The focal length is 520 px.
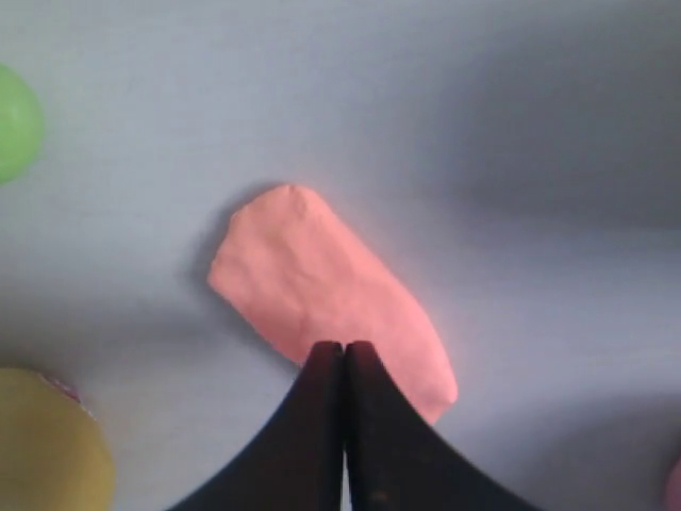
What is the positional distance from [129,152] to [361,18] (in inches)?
2.77

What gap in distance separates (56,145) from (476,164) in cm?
11.2

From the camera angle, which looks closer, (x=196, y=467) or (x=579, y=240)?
(x=579, y=240)

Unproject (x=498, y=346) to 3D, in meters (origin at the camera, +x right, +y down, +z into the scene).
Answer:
(0.045, 0.032, 0.149)

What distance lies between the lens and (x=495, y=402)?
0.510 ft

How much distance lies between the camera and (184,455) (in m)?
0.18

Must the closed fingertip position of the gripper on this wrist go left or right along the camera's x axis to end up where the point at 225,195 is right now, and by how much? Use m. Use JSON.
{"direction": "left", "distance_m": 0.033}

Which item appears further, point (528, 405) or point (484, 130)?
point (528, 405)

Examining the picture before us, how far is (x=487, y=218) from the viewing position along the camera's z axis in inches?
5.34

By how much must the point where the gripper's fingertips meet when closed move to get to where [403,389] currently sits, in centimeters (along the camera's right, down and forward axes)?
(1.6, 0.9, 2.4)

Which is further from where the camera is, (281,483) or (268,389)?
(268,389)

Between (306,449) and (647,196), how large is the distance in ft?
0.34

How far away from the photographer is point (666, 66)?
0.12 meters

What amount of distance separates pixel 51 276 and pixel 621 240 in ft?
0.53

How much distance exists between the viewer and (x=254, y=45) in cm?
12.8

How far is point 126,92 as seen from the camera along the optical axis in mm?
136

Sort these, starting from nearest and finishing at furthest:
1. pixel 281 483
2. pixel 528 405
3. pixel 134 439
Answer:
pixel 281 483, pixel 528 405, pixel 134 439

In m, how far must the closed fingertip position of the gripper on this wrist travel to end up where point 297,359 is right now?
0.03

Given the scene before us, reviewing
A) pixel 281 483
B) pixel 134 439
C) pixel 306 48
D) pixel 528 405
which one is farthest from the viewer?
pixel 134 439

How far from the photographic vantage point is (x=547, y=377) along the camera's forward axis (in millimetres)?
150

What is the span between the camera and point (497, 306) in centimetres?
14.4

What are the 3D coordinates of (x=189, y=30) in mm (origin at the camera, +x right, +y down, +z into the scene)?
(-36, -50, 129)

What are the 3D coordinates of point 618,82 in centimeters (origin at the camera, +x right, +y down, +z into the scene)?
(6.3, -3.4, 12.0)

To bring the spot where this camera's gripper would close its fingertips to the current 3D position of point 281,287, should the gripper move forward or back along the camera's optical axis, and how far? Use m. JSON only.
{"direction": "forward", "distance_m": 0.019}

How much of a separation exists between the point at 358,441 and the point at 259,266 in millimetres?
65

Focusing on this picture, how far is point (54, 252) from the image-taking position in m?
0.16

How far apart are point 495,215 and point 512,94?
30 mm
